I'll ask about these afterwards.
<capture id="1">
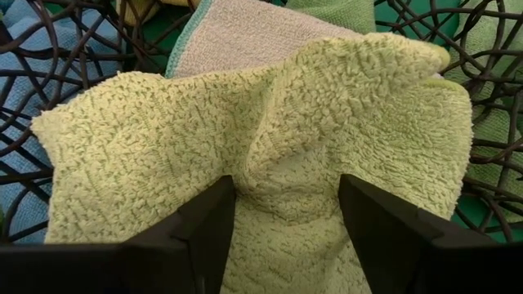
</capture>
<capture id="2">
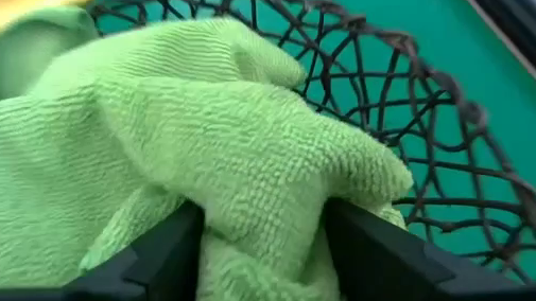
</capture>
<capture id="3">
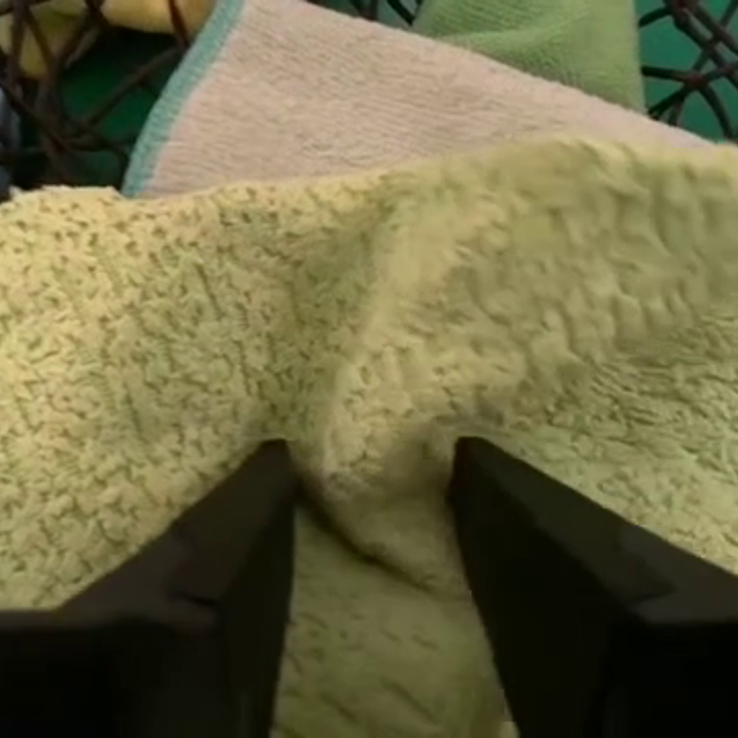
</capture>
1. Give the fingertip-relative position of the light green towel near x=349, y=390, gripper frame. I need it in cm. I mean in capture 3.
0 left; 2 up; 0 back
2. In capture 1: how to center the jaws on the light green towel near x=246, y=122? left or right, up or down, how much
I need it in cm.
2 left; 3 up
